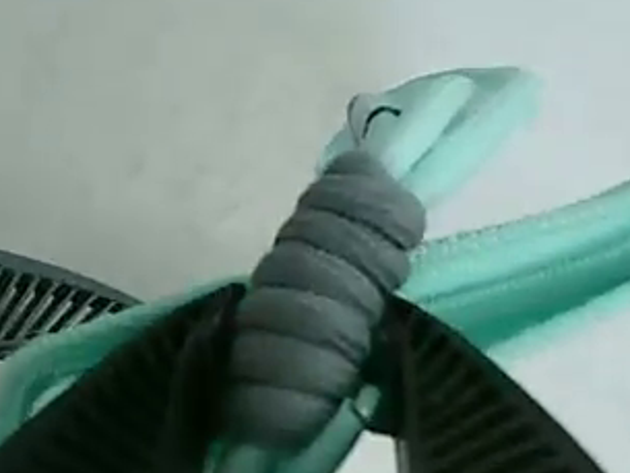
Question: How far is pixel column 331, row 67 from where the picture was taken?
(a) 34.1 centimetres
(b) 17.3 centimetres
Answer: a

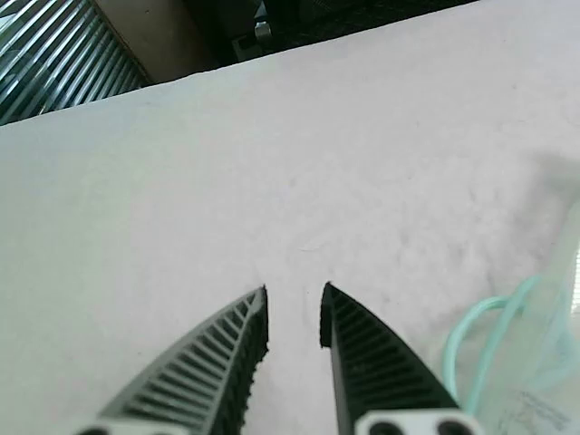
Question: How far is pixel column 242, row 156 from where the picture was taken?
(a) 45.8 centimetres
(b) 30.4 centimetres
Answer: b

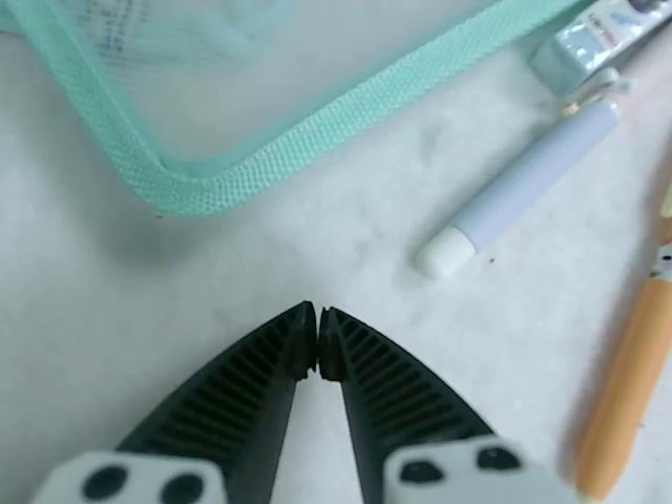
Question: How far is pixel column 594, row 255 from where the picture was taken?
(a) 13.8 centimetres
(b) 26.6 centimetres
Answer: a

